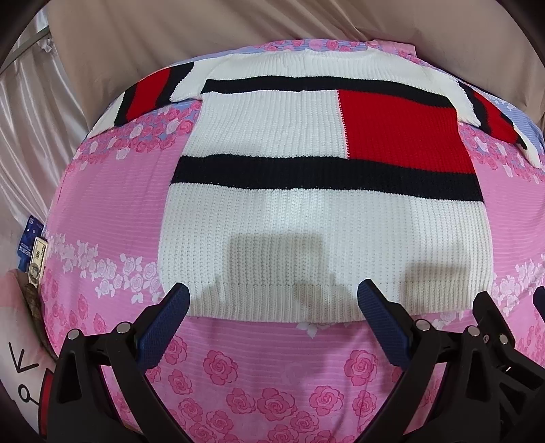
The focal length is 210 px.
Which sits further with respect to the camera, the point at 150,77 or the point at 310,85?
the point at 150,77

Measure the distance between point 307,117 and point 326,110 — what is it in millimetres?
32

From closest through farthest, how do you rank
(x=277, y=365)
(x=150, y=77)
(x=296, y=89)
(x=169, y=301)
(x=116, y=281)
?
(x=169, y=301) < (x=277, y=365) < (x=116, y=281) < (x=296, y=89) < (x=150, y=77)

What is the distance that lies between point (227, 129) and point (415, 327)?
0.293 meters

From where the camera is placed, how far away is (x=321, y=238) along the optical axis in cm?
19.4

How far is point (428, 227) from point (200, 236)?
24.5cm

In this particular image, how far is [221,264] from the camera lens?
0.195 meters

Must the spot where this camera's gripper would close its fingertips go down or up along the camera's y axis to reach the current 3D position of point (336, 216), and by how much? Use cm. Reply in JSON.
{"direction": "up", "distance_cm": 4.1}

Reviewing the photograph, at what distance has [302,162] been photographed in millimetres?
230

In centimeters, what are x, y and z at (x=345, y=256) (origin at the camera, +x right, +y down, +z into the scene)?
(6.8, 3.0, 18.5)

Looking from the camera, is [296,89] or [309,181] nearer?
[309,181]

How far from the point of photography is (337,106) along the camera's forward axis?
10.40 inches

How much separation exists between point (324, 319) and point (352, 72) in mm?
393

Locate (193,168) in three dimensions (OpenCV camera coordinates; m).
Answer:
(-0.099, -0.068, 0.246)

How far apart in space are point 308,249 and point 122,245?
0.227m

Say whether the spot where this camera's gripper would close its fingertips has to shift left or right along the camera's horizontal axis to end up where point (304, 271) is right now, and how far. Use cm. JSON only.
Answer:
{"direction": "right", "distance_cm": 2.9}

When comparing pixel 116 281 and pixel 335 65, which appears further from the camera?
pixel 335 65

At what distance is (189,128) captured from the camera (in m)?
0.285

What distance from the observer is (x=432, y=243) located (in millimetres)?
174

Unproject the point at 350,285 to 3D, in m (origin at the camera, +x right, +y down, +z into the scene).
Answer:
(0.070, 0.055, 0.173)

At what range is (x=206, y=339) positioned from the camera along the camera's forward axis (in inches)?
6.71

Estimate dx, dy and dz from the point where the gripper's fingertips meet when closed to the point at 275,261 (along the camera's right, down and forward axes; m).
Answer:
(0.003, 0.000, 0.061)

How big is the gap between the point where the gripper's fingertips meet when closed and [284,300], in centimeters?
5.8

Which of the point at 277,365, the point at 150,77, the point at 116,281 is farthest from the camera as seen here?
the point at 150,77

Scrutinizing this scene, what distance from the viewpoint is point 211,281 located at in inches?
7.47

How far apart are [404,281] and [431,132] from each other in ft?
0.744

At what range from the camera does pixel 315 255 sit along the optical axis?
189 mm
